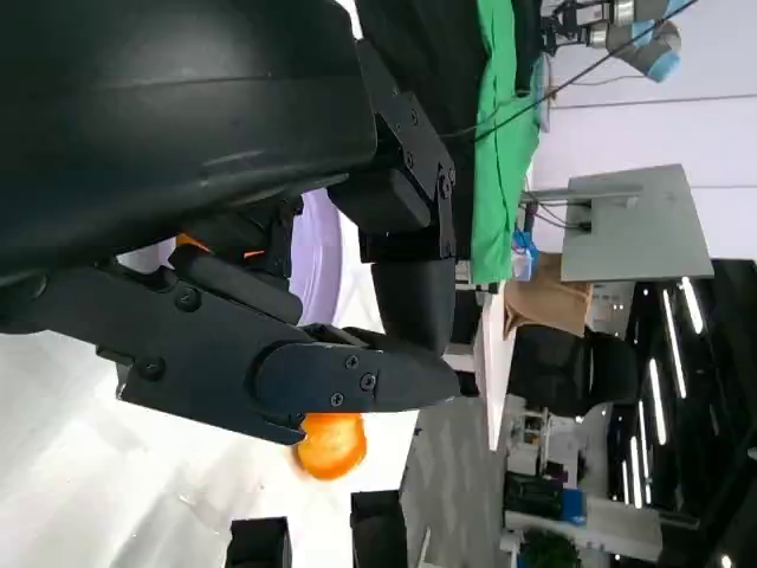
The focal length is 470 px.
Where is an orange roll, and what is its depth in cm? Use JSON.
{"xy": [329, 444], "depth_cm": 38.7}
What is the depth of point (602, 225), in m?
1.331
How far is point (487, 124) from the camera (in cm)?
77.4
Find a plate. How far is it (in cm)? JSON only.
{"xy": [322, 249], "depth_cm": 40.5}
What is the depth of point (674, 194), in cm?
131.6
